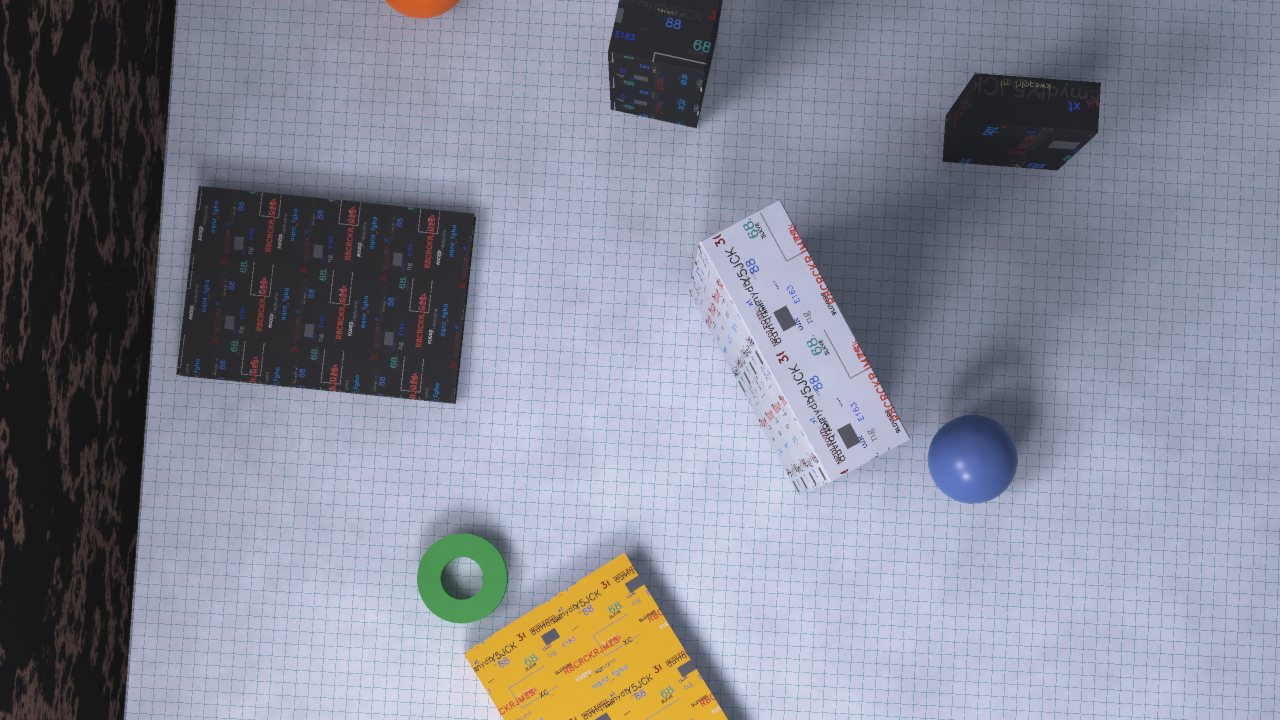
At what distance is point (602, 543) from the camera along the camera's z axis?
1846mm

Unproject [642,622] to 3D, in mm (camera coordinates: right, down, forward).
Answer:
(2, 196, 1820)

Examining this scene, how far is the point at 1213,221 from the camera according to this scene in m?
1.867

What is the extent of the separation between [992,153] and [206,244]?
0.596 m

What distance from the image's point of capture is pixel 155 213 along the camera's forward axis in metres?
2.590

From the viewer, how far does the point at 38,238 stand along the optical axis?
2102mm

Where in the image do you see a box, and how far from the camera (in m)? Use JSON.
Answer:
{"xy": [792, 349], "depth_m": 1.561}

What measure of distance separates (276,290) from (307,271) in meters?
0.027

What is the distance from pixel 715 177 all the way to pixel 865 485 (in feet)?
0.860

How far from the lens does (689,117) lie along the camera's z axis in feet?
6.016

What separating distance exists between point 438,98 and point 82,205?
0.530 meters

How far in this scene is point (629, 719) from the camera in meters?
1.814

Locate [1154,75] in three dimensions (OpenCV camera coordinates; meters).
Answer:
(0.397, -0.219, 1.877)

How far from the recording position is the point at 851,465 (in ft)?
5.100

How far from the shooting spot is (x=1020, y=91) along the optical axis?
67.28 inches
